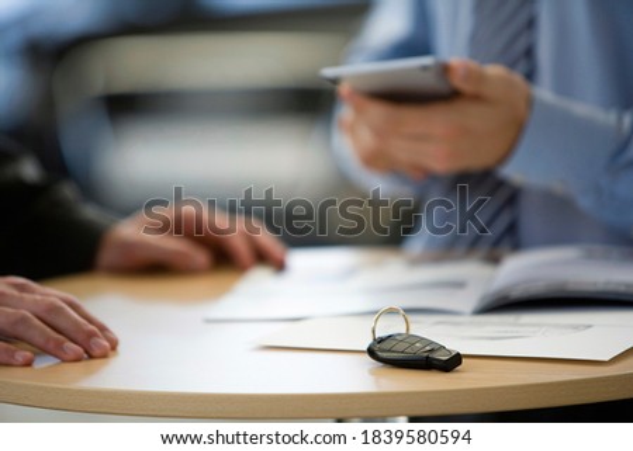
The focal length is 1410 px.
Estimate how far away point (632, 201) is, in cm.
140.0
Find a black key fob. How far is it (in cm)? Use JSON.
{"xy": [412, 353], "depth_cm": 100.8}
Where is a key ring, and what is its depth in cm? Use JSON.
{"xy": [390, 311], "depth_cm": 114.1}
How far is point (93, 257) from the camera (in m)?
1.513
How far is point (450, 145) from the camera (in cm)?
139.4
